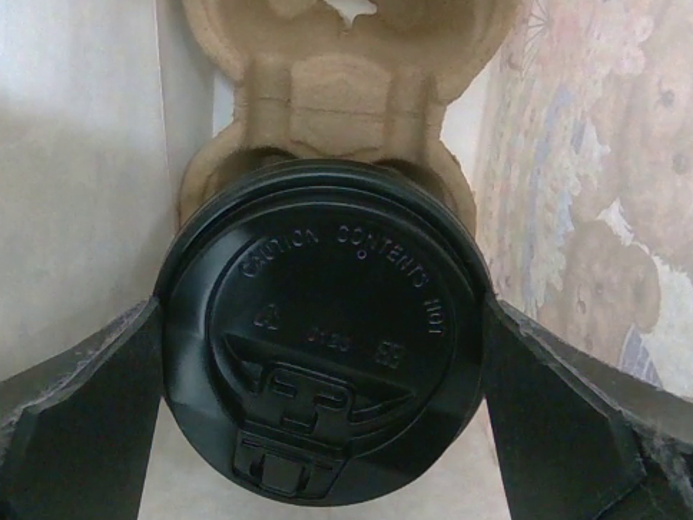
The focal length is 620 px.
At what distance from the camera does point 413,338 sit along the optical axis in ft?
0.483

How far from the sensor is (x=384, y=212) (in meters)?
0.140

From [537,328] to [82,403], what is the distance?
83 millimetres

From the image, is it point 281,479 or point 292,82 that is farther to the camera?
point 292,82

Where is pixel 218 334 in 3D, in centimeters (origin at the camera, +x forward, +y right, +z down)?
(14.6, -3.0, 1.7)

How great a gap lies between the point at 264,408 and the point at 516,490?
61mm

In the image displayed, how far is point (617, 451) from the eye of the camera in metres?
0.079

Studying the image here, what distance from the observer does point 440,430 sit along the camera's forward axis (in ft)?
0.497

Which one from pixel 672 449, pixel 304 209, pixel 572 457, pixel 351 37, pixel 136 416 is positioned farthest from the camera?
pixel 351 37

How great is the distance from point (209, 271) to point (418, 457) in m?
0.068

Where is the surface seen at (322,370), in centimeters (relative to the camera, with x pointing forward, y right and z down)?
(14.9, -0.6, 2.6)

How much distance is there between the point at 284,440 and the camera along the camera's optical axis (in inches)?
5.97

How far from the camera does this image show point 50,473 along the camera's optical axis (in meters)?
0.084

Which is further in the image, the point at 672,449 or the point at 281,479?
the point at 281,479

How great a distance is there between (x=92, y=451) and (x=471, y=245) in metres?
0.090

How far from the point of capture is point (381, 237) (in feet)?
0.464

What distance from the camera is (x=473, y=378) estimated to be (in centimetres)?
14.8

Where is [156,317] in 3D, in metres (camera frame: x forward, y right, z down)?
(0.134, -0.041, 0.012)

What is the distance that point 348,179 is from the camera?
0.465 ft

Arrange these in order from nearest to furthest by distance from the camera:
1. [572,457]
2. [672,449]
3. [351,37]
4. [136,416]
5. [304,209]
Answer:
[672,449] → [572,457] → [136,416] → [304,209] → [351,37]

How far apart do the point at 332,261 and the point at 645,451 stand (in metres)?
0.084

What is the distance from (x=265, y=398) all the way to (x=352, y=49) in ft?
0.335

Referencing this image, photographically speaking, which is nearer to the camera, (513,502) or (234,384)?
(513,502)
